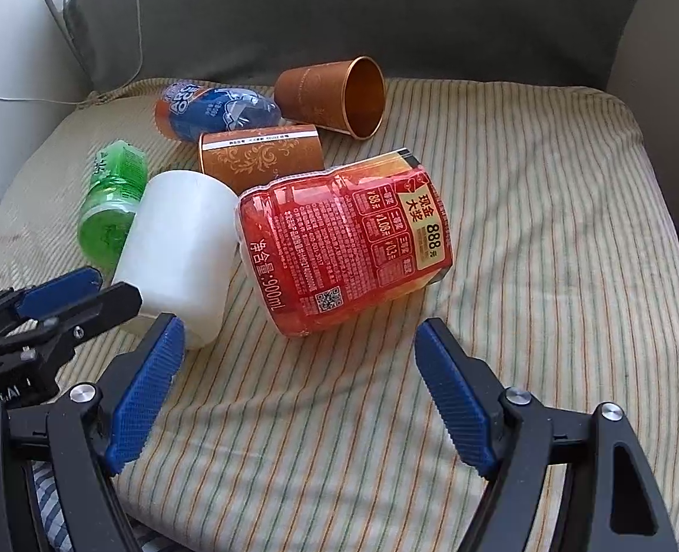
3D dist the spot at pixel x=95, y=297 to the spot at pixel x=533, y=35 - 0.448 m
range to the spot at pixel x=61, y=139 - 0.421 m
dist the spot at pixel x=416, y=68 to the spot at pixel x=509, y=313 - 0.312 m
lens-to-spot at pixel x=95, y=297 distance - 0.134 m
depth reading for the spot at pixel x=509, y=313 - 0.202 m
the spot at pixel x=533, y=35 camera range - 0.290 m
range to the spot at pixel x=241, y=26 - 0.366 m
distance between the spot at pixel x=241, y=26 and the spot at pixel x=61, y=139 - 0.343 m
